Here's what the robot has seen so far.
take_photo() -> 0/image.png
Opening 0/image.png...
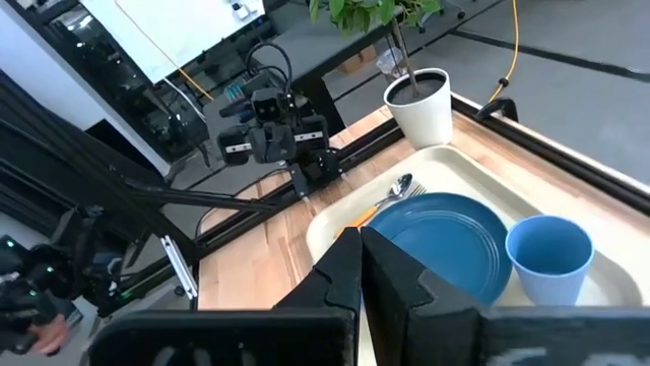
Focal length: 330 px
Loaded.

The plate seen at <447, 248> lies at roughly 0.5 m from the camera.
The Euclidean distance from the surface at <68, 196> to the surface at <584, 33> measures 3.9 m.
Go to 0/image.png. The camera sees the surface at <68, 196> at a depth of 2.5 m.
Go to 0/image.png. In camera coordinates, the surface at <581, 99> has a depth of 1.8 m.
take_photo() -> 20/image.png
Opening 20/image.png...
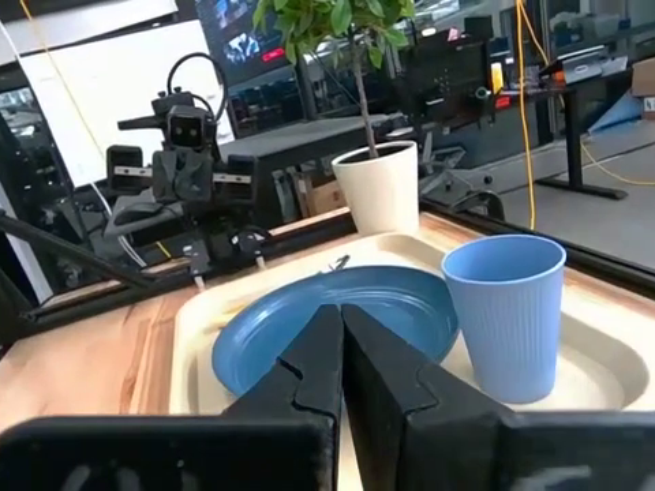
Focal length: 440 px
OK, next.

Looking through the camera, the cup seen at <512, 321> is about 0.3 m away.
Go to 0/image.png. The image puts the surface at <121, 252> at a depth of 2.9 m.
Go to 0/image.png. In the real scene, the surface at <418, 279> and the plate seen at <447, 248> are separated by 0.5 m, point to point.
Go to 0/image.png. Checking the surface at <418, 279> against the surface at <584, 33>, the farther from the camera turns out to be the surface at <584, 33>.
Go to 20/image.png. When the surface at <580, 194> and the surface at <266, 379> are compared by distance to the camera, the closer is the surface at <266, 379>.
